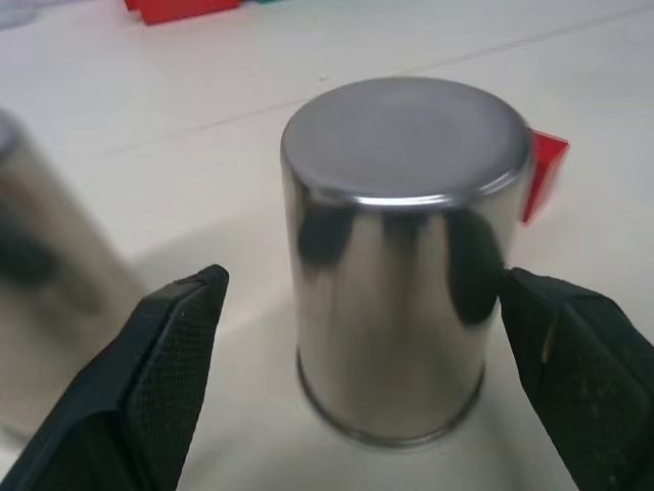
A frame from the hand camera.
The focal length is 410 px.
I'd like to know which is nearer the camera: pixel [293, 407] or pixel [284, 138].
Pixel [284, 138]
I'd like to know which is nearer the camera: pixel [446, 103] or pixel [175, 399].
Pixel [175, 399]
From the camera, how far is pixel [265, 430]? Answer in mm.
111 millimeters
